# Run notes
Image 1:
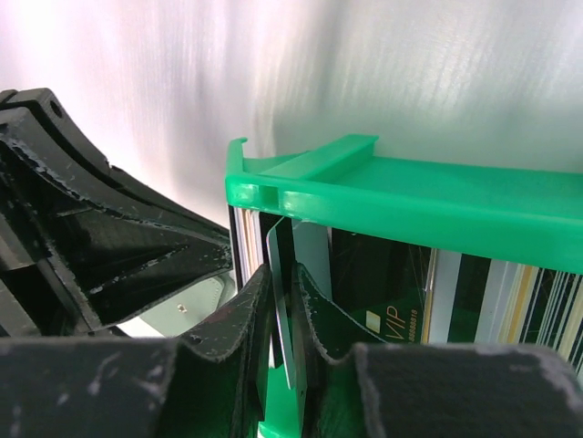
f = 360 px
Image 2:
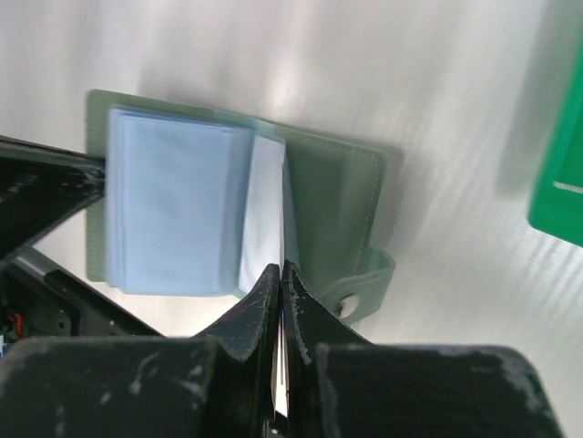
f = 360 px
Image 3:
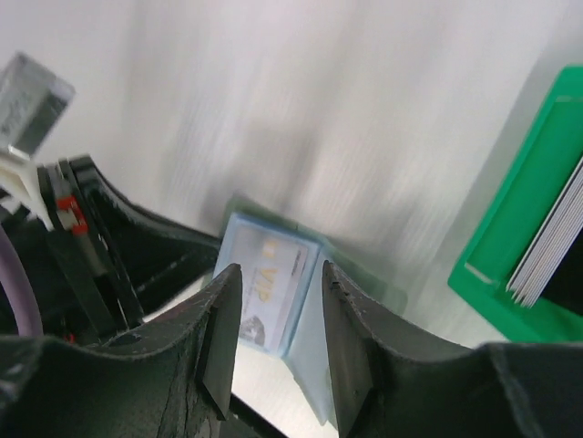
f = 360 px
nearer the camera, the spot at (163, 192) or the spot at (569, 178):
The spot at (569, 178)
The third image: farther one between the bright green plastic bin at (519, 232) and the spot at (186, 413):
The bright green plastic bin at (519, 232)
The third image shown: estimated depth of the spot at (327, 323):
13 centimetres
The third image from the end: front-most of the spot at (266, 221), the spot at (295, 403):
The spot at (266, 221)
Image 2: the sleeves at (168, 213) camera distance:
18 centimetres
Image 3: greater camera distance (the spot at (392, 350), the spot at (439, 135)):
The spot at (439, 135)
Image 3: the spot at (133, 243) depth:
22 centimetres
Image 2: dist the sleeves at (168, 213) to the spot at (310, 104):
9 centimetres
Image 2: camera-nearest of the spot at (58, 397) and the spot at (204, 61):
The spot at (58, 397)
